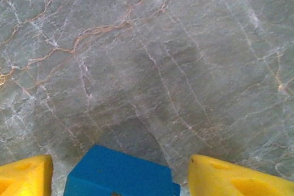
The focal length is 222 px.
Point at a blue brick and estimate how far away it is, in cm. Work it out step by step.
Pixel: (115, 175)
Edge pixels: (66, 182), (174, 182)
Apparent size = 174 - 66 = 108 px
Real size ~ 4.2 cm
Distance = focal length * real size / apparent size = 222 * 4.2 / 108 = 8.6 cm
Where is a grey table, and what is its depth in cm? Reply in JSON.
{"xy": [163, 33], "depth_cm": 9.8}
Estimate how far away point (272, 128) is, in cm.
9.3
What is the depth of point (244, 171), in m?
0.07
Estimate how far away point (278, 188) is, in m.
0.06
